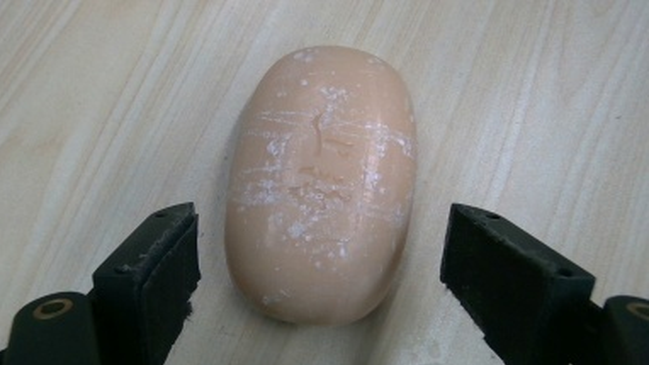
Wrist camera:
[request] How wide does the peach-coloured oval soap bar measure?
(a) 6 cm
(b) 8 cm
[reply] a
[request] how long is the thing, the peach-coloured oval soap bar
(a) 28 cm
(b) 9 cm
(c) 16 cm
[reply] b
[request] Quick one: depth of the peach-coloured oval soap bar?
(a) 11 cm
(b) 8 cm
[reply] a
